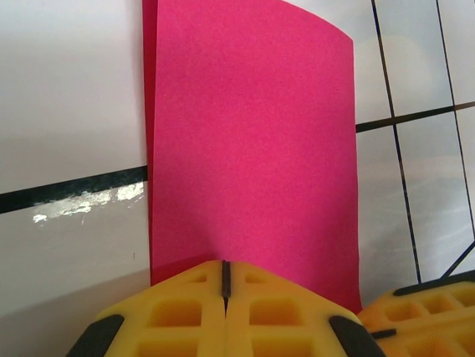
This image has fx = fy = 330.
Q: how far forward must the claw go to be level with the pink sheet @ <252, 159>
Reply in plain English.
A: The approach depth from the fingertips to the pink sheet @ <252, 159> is about 3.0 cm.
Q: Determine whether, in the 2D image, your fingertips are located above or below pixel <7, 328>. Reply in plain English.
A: The fingertips appear above pixel <7, 328> in the 2D image.
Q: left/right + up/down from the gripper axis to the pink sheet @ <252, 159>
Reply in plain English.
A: Aligning the claw with the pink sheet @ <252, 159> in the end effector's frame takes 0.9 cm to the right and 2.3 cm up.
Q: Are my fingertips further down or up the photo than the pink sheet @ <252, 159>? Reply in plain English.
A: The fingertips are further down in the photo.
